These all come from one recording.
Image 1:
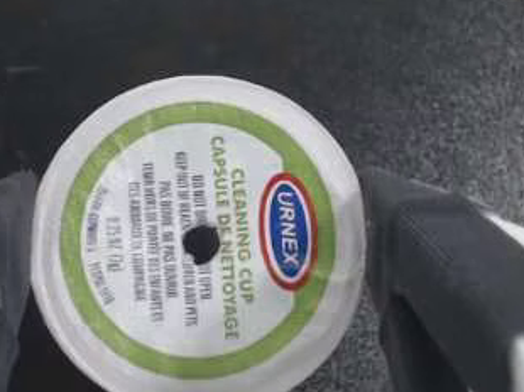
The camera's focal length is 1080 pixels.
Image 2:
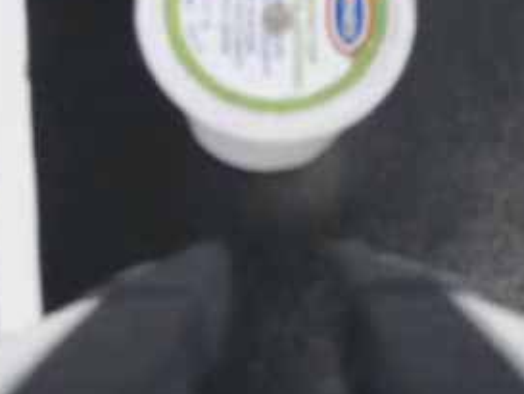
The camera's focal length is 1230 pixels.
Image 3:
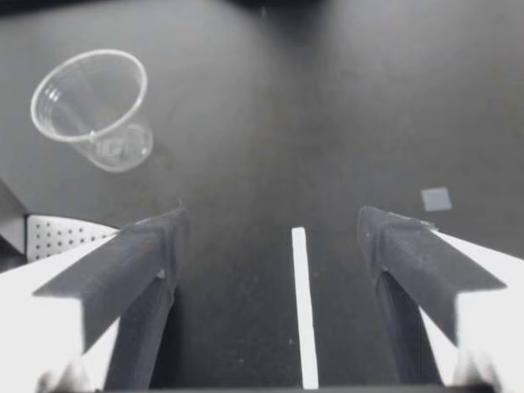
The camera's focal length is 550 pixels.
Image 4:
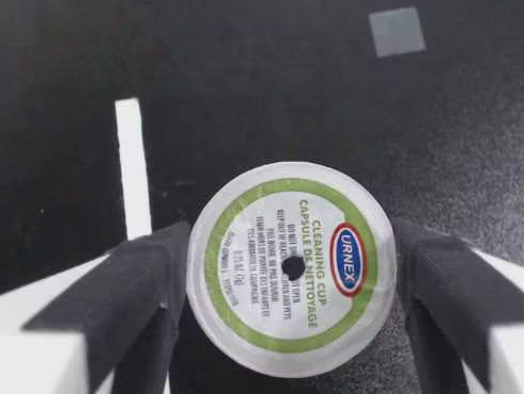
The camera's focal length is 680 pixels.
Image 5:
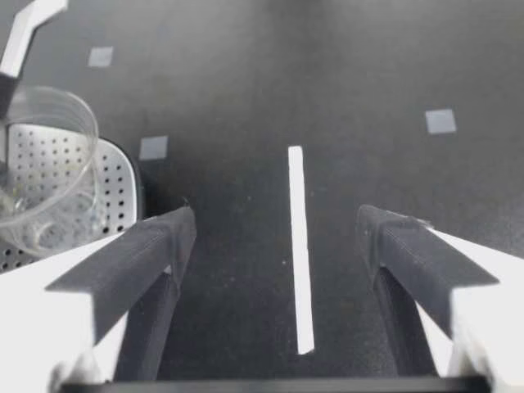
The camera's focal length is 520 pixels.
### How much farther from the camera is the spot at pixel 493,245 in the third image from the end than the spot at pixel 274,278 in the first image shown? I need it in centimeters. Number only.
24.5

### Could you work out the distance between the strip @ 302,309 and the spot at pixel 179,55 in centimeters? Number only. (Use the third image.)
27.7

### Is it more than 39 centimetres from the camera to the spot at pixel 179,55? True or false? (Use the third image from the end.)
True

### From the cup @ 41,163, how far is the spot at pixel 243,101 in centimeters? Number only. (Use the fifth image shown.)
14.9

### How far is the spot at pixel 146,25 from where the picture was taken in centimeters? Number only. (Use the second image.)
21.6

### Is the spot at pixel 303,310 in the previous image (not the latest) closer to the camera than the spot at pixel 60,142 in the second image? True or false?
True

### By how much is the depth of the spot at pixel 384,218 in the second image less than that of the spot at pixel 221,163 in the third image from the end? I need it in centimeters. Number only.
20.2

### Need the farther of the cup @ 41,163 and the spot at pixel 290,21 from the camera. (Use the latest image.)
spot at pixel 290,21

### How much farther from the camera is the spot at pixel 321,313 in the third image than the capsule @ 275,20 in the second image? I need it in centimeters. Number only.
15.3

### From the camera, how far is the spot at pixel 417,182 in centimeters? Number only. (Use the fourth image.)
23.3

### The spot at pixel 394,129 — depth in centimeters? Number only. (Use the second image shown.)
25.0

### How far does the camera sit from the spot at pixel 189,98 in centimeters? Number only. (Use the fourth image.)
24.9

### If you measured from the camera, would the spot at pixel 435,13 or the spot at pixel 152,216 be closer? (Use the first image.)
spot at pixel 152,216

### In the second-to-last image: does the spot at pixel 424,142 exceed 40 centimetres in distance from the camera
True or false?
False

